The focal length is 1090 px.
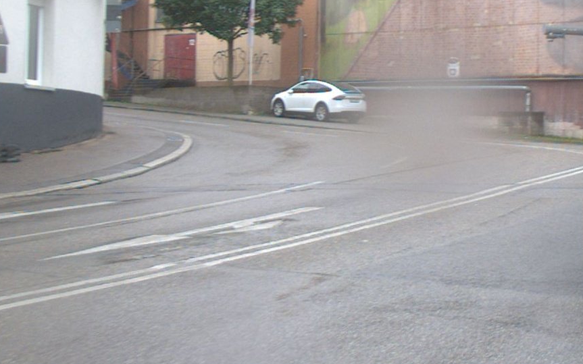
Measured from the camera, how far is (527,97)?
47839 millimetres

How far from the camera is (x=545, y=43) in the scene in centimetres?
4765

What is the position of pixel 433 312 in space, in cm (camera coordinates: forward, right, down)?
(767, 99, 87)

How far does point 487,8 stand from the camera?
162 feet

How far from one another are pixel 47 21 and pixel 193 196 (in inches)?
392

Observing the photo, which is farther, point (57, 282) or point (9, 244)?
point (9, 244)

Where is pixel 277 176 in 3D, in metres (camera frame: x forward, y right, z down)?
(18.98, -0.24, -0.09)

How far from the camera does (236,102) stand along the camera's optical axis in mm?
50479

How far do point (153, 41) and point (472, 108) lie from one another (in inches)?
862

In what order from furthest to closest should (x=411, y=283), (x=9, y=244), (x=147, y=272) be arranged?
(x=9, y=244) → (x=147, y=272) → (x=411, y=283)

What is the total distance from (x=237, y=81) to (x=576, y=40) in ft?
65.7

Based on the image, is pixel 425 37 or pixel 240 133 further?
pixel 425 37

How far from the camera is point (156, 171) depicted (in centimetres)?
2189

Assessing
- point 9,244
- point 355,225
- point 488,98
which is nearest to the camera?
point 9,244

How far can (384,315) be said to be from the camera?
24.9 ft

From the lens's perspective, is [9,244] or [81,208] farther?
[81,208]

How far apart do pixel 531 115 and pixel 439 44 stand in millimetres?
6766

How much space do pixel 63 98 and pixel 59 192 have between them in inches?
271

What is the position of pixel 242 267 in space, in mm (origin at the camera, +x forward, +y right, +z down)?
(9718, -422, 705)

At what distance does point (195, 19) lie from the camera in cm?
5098

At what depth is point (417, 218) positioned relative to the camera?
1280 cm

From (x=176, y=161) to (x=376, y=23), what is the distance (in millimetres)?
31039

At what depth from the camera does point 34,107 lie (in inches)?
936
